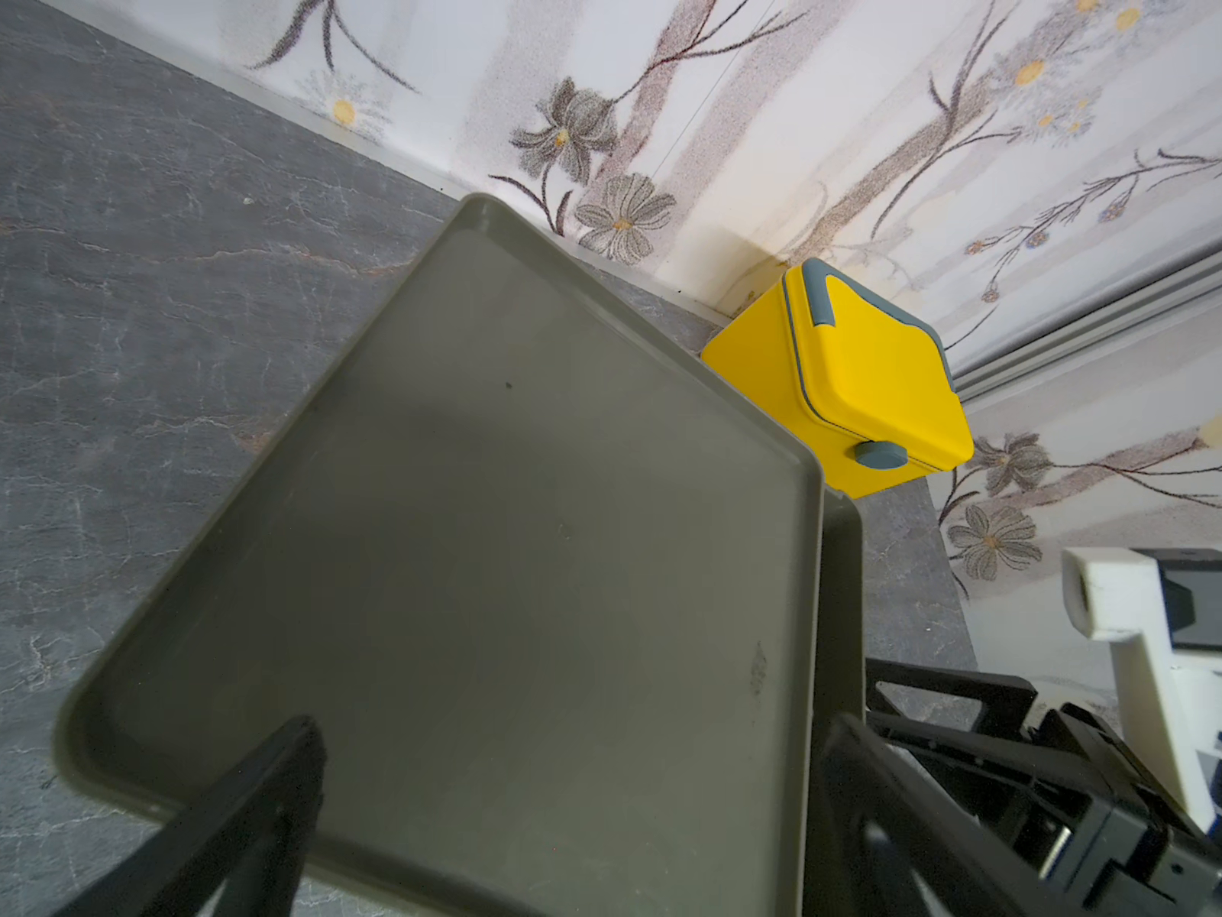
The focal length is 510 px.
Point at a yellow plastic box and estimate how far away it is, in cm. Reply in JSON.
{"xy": [822, 351], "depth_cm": 42.9}
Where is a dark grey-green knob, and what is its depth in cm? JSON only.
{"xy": [884, 456], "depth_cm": 46.6}
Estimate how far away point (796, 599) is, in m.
0.212
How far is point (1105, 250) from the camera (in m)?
0.608
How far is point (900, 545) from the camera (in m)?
0.657
